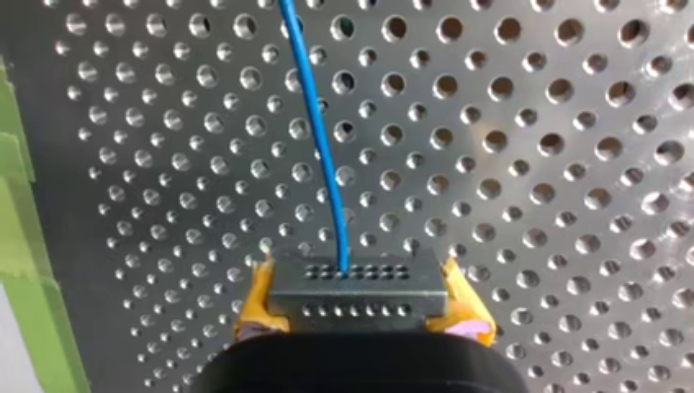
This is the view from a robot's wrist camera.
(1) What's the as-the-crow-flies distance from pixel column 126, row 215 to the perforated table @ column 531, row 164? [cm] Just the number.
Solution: 19.7
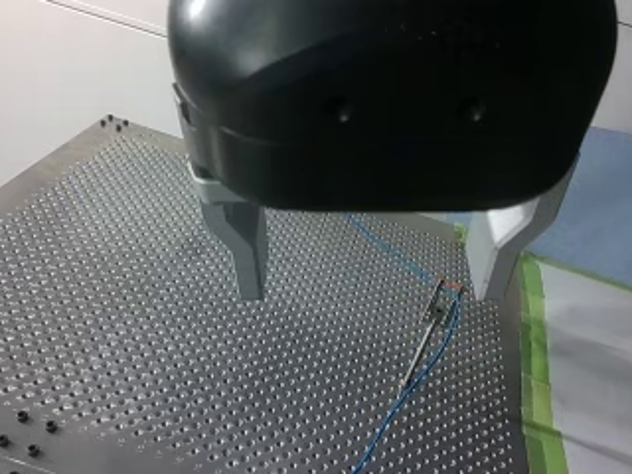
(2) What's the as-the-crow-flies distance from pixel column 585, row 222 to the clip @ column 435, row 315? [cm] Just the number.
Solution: 56.8
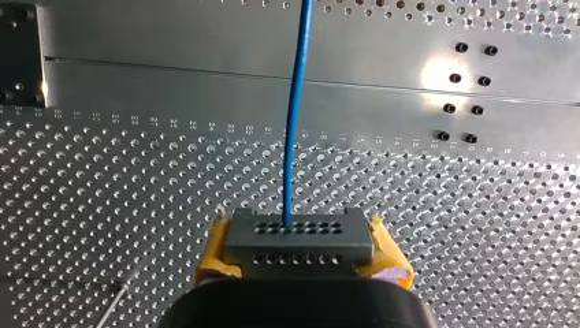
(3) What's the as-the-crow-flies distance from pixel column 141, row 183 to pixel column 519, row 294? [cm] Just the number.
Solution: 46.5
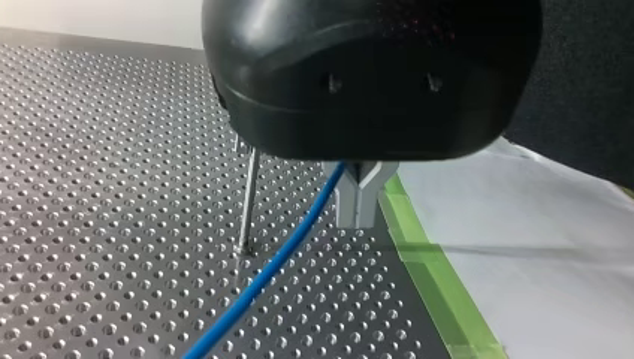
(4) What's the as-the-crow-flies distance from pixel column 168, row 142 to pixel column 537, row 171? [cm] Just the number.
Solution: 51.1
